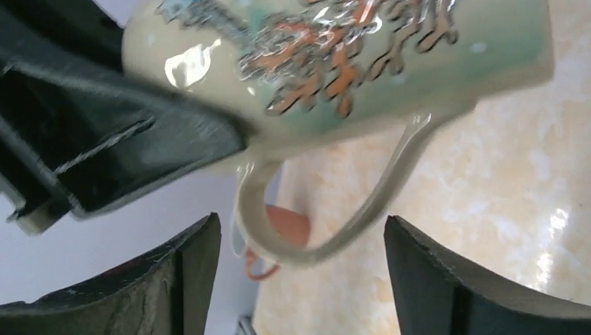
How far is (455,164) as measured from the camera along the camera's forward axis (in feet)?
1.142

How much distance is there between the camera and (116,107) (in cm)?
13.6

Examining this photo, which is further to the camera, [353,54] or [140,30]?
[140,30]

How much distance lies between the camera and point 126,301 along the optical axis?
0.240 ft

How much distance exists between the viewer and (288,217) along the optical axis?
56.0 centimetres

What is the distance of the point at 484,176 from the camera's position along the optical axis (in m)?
0.318

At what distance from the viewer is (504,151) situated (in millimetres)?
305

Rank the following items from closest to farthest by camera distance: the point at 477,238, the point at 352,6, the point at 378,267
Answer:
1. the point at 352,6
2. the point at 477,238
3. the point at 378,267

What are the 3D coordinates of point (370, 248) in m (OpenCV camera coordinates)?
(0.089, 0.096, 0.444)

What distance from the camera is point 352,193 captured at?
490 mm

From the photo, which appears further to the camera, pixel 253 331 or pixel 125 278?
pixel 253 331

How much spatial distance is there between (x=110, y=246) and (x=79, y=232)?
0.176ft

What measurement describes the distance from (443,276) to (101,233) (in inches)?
26.09

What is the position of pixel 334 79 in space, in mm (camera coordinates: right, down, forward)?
(12, -27, 117)

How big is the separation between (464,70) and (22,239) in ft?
2.261

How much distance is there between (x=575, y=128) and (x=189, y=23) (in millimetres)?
268

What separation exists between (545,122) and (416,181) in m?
0.138

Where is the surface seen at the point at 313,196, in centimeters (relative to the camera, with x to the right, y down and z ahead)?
(2.8, 4.4, 58.0)

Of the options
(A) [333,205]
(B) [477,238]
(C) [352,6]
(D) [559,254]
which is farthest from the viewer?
(A) [333,205]

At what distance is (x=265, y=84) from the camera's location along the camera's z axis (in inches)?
4.80

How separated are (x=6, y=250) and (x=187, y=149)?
0.617m

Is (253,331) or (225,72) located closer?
(225,72)

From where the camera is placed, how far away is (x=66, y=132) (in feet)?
0.492
